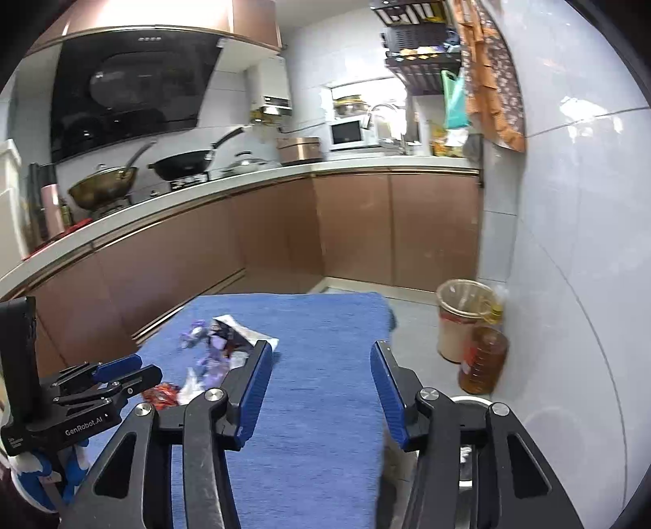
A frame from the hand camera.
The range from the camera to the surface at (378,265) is 139 centimetres.
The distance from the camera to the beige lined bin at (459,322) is 81 centimetres.
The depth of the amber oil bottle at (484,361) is 68 centimetres.
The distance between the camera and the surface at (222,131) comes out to 134 centimetres.
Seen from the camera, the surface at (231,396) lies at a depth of 7 centimetres.
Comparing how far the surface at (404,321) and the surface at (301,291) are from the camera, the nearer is the surface at (404,321).
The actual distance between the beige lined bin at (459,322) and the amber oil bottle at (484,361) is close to 18 centimetres.
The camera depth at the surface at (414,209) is 113 centimetres.
